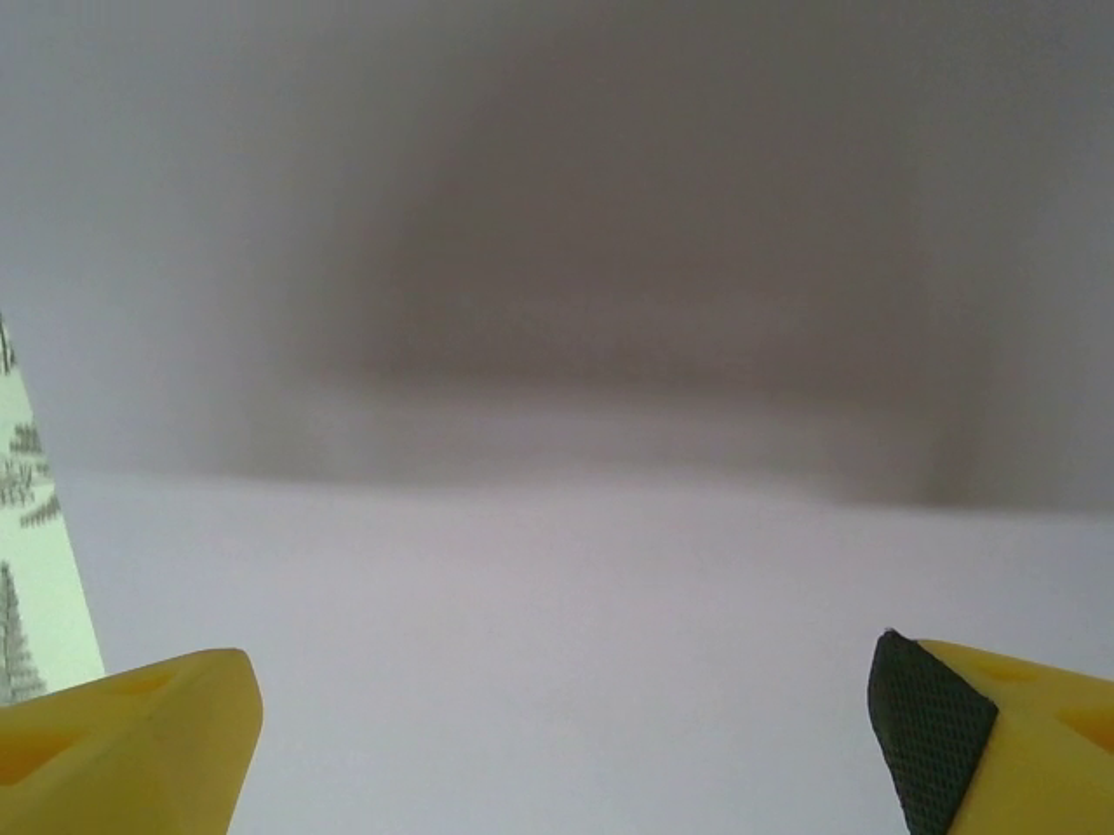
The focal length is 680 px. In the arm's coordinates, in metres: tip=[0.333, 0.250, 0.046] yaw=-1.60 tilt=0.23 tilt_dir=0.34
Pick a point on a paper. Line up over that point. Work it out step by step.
Paper: pixel (47, 639)
Where the gripper would land: (582, 572)
Error right in the image ≈ -0.108 m
Error up in the image ≈ -0.017 m
Image right, in the arm's axes = (cos(yaw), sin(yaw)) = (cos(-1.60), sin(-1.60)) = (-0.029, -1.000)
Image up, in the arm's axes = (-sin(yaw), cos(yaw)) = (1.000, -0.029)
Move = error right × image right + error up × image up = -0.108 × (-0.029, -1.000) + (-0.017) × (1.000, -0.029) = (-0.014, 0.108) m
New position = tip + move = (0.333, 0.250) + (-0.014, 0.108) = (0.319, 0.358) m
Length of the move = √((-0.014)² + 0.108²) = 0.109 m
Lined up before the move (within 0.02 m)? 0.109 ≥ 0.02, so no
